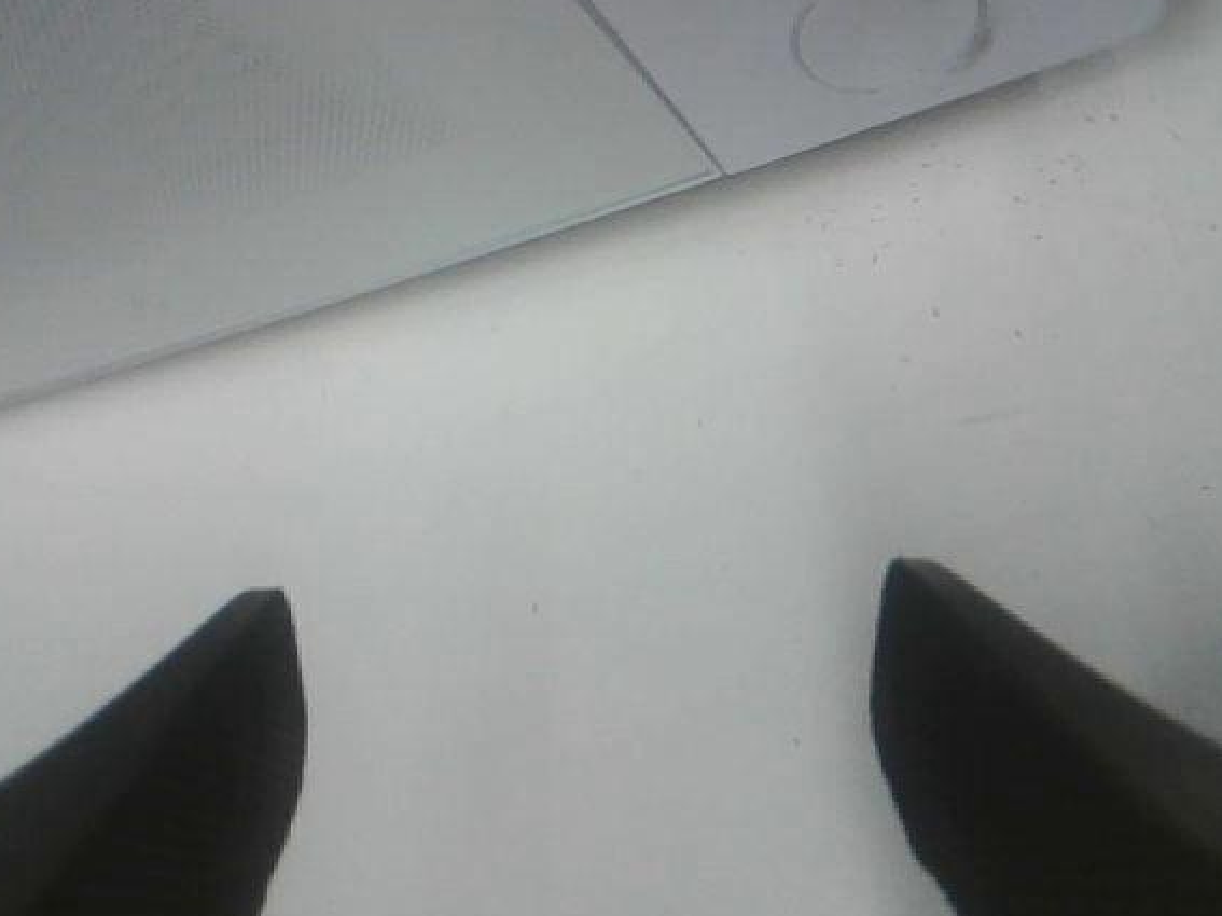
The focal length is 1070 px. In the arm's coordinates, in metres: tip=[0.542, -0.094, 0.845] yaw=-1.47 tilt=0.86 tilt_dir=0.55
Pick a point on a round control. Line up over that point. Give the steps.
Round control: pixel (884, 24)
Spot straight below the gripper: (806, 726)
Offset right in the picture ≈ 0.039 m
Offset up in the picture ≈ 0.119 m
Picture right, in the arm's axes = (cos(yaw), sin(yaw)) = (cos(-1.47), sin(-1.47)) = (0.101, -0.995)
Picture up, in the arm's axes = (-sin(yaw), cos(yaw)) = (0.995, 0.101)
Move = offset right × picture right + offset up × picture up = 0.039 × (0.101, -0.995) + 0.119 × (0.995, 0.101) = (0.122, -0.027) m
Target = tip + move = (0.542, -0.094) + (0.122, -0.027) = (0.664, -0.121) m
Length of the move = √(0.122² + (-0.027)²) = 0.125 m
Already lined up (within 0.02 m)? 0.125 ≥ 0.02, so no
